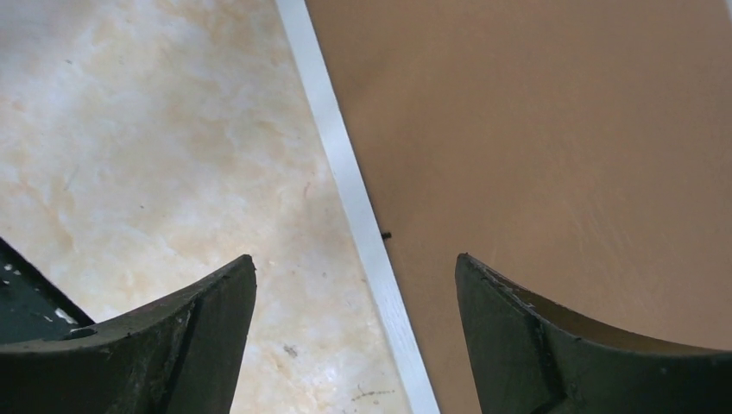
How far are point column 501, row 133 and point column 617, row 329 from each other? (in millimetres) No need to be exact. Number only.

207

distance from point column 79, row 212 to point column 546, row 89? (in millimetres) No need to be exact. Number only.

339

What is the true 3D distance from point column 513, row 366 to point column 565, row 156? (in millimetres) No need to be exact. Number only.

222

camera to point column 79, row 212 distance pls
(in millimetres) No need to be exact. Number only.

251

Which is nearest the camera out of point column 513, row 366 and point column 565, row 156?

point column 513, row 366

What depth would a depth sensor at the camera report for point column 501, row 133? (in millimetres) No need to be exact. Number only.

264

